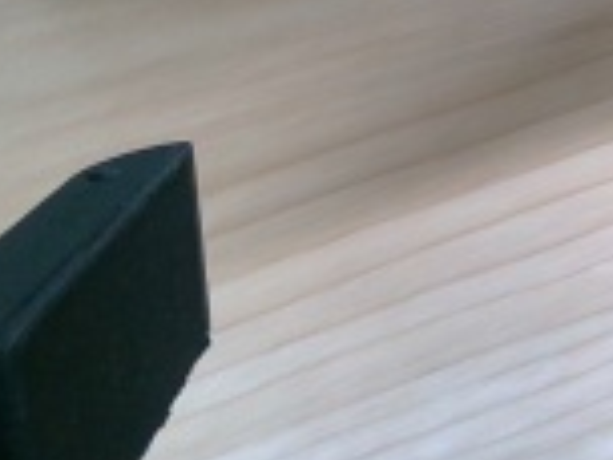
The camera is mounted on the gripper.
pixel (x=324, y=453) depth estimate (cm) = 16.1
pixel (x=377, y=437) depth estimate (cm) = 16.1
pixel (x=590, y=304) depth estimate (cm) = 16.6
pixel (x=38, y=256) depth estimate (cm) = 7.9
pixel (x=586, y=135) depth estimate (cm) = 18.4
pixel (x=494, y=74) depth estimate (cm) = 19.5
